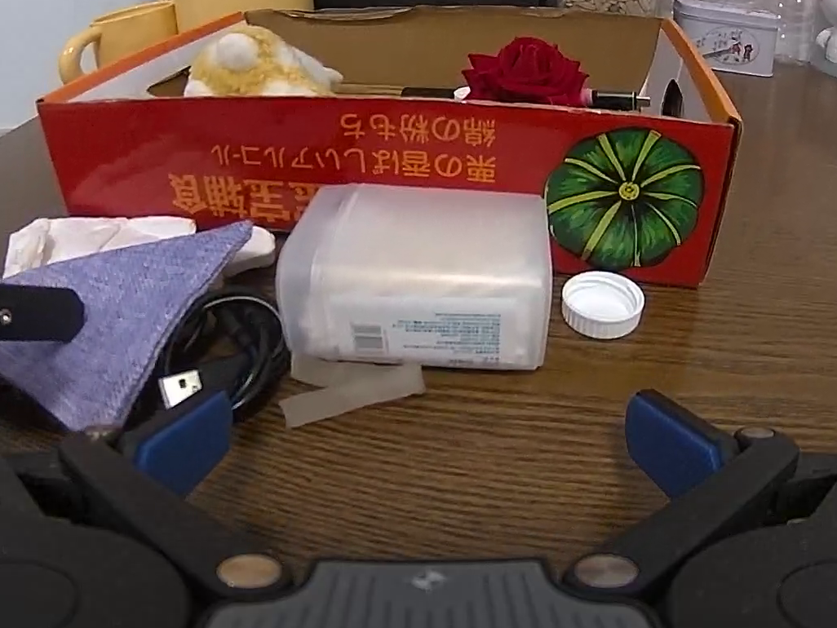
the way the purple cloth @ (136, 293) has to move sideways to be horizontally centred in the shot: right.
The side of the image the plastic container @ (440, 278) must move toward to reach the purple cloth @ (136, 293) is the left.
